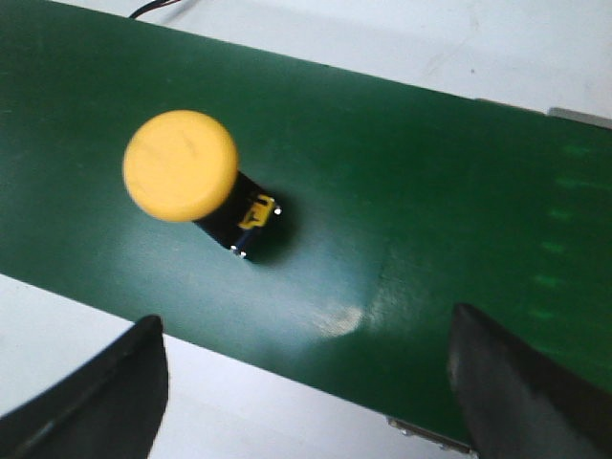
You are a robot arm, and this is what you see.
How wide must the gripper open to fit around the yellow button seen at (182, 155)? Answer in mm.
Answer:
About 35 mm across.
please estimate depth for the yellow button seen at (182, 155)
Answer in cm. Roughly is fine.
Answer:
14 cm or so.
